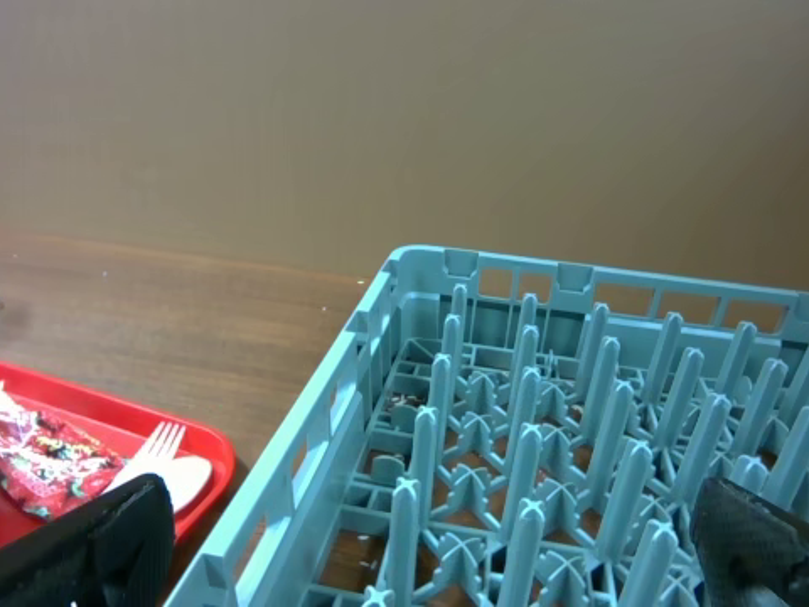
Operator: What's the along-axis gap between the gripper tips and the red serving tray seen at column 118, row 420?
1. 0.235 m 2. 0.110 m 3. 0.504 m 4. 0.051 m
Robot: 1
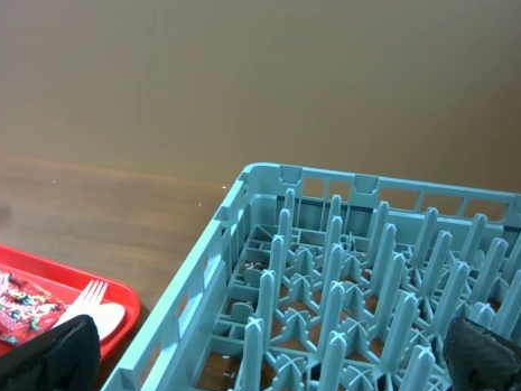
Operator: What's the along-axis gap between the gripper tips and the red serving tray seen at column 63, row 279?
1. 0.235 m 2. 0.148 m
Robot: 1
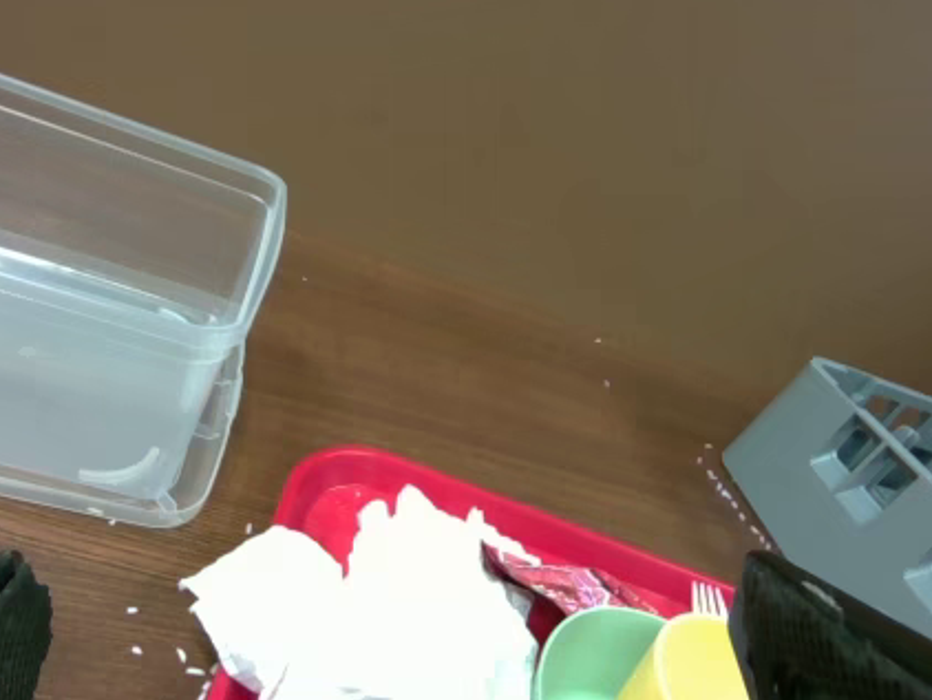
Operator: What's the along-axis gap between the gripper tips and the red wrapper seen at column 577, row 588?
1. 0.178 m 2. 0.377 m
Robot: 1
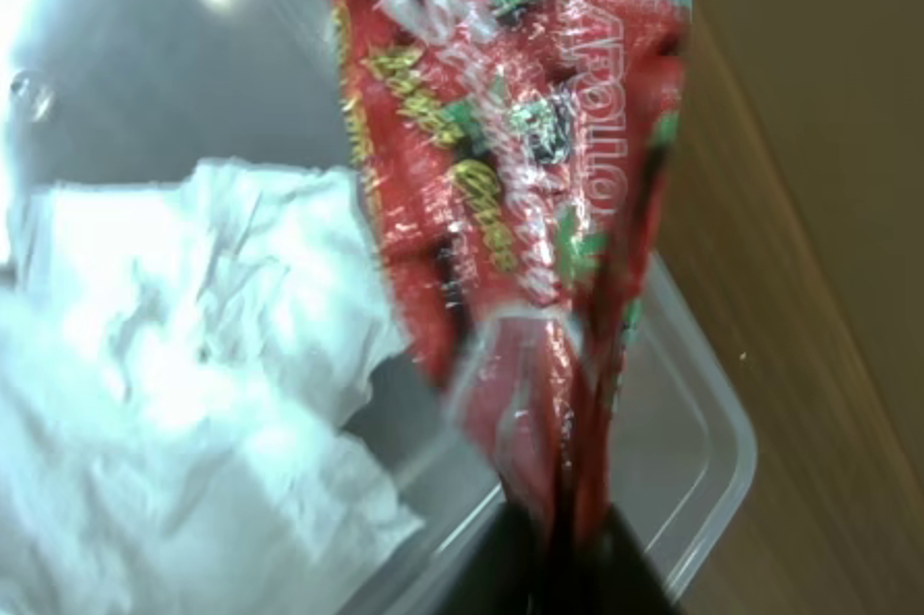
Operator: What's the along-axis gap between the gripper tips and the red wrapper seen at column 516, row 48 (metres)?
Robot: 0.020 m
